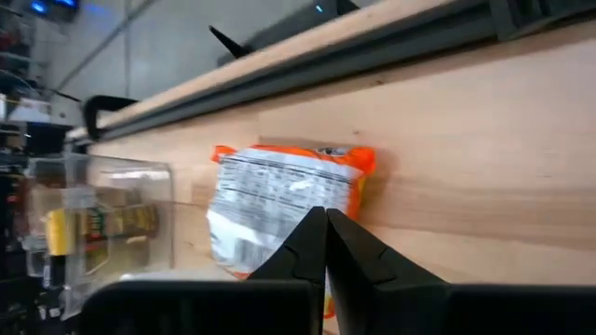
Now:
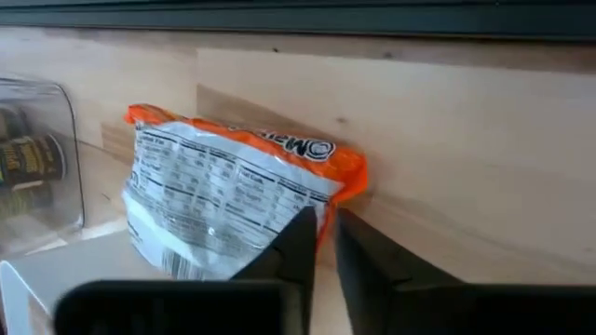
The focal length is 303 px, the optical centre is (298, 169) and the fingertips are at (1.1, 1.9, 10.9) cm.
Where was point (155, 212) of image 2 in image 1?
[230, 213]
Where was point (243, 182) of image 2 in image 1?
[291, 180]
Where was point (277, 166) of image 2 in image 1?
[313, 163]
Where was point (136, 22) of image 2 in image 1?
[220, 103]
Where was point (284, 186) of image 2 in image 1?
[319, 176]
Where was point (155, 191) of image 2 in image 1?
[231, 195]
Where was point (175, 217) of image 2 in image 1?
[244, 211]
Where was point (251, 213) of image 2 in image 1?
[298, 200]
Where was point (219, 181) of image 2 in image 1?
[274, 183]
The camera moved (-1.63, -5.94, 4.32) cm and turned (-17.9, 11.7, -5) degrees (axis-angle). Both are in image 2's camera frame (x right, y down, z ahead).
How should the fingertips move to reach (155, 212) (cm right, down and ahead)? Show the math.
In image 1: (230, 213)
Lens distortion: small
With the camera's turn undone = (230, 213) rotated by (17.9, -11.7, 5) degrees = (160, 108)
Parallax in y = 108 - 212 = -104 px
Pixels from centre = 108 - 169 = -61 px
Depth = (focal length * move down - pixels from centre * move ahead) / parallax = (303 * (-5.94) - (-61) * 4.32) / (-104) = (-1799.82 - (-263.52)) / (-104) = -1536.3 / (-104) = 14.8 cm
Right of the camera = (x - centre x) * depth / focal length = (155 - 298) * 14.8 / 303 = -7.0 cm
Down from the camera = (y - centre y) * depth / focal length = (212 - 169) * 14.8 / 303 = 2.1 cm
From the fingertips = (right, down, depth) - fingertips = (-7.0, 2.1, 14.8) - (1.1, 1.9, 10.9) = (-8.1, 0.2, 3.9) cm
If I closed now, would that point be between the fingertips? no
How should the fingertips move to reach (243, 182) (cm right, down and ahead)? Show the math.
In image 1: (291, 180)
Lens distortion: small
With the camera's turn undone = (291, 180) rotated by (17.9, -11.7, 5) degrees = (229, 78)
Parallax in y = 78 - 182 = -104 px
Pixels from centre = 78 - 169 = -91 px
Depth = (focal length * move down - pixels from centre * move ahead) / parallax = (303 * (-5.94) - (-91) * 4.32) / (-104) = (-1799.82 - (-393.12)) / (-104) = -1406.7 / (-104) = 13.5 cm
Right of the camera = (x - centre x) * depth / focal length = (243 - 298) * 13.5 / 303 = -2.5 cm
Down from the camera = (y - centre y) * depth / focal length = (182 - 169) * 13.5 / 303 = 0.6 cm
From the fingertips = (right, down, depth) - fingertips = (-2.5, 0.6, 13.5) - (1.1, 1.9, 10.9) = (-3.6, -1.3, 2.6) cm
If I closed now, would that point be between the fingertips? no
